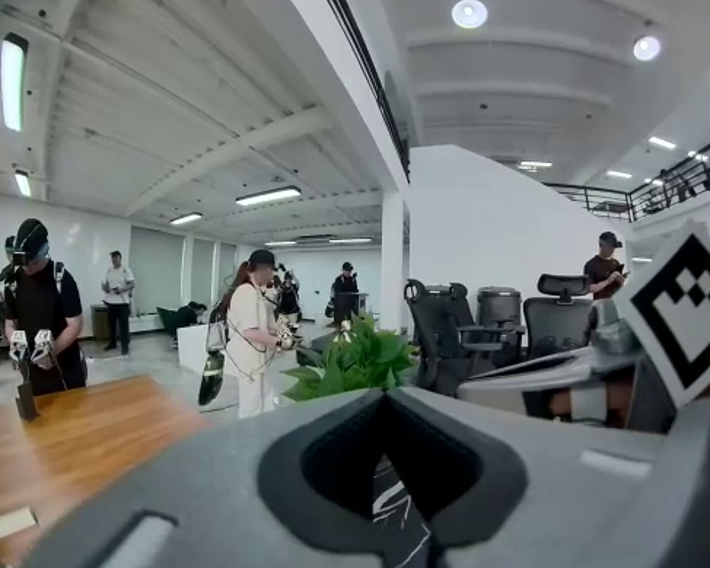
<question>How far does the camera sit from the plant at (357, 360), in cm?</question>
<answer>Maybe 40.3cm.</answer>
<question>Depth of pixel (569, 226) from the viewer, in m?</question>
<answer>It's roughly 2.749m from the lens.</answer>
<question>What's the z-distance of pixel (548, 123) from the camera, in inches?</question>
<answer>I'd estimate 160.5in.</answer>
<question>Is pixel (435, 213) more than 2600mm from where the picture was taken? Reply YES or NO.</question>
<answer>YES</answer>
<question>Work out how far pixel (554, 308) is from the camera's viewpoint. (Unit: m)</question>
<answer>1.075m, roughly.</answer>
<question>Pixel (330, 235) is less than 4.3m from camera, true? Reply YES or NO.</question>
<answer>NO</answer>
